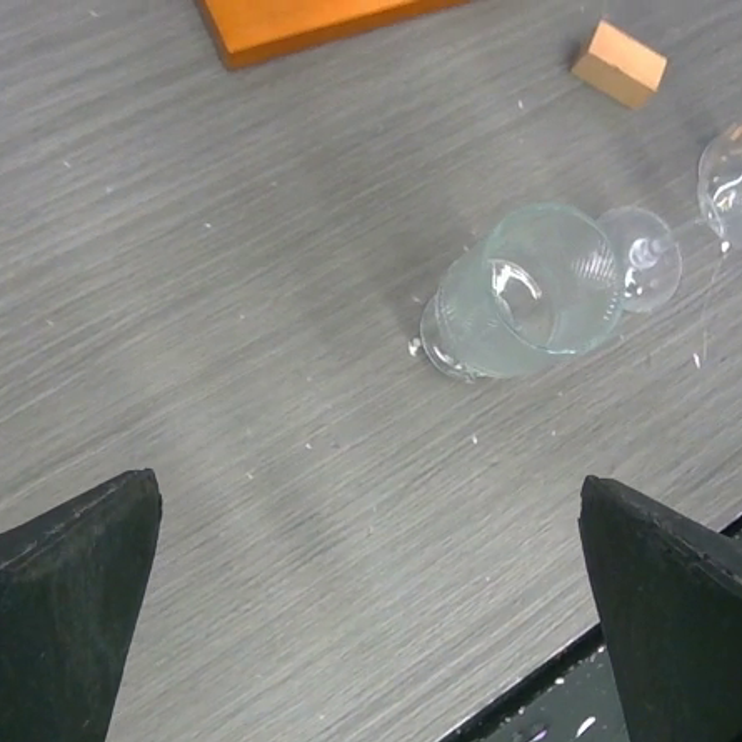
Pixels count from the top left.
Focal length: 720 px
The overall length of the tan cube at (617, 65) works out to 5.1cm.
